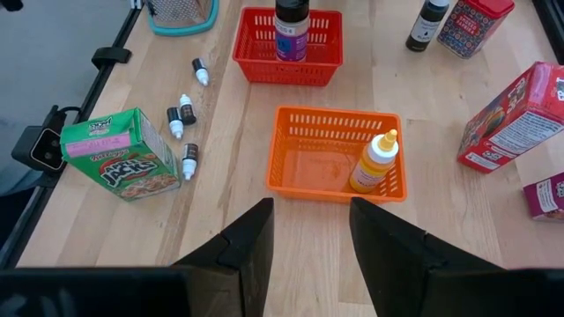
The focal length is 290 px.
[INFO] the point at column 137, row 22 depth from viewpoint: 51.1 centimetres
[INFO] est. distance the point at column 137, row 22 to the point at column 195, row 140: 28.4 centimetres
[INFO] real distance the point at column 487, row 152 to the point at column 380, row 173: 15.1 centimetres
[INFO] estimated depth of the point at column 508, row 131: 30.4 centimetres
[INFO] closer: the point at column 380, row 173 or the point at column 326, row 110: The point at column 380, row 173
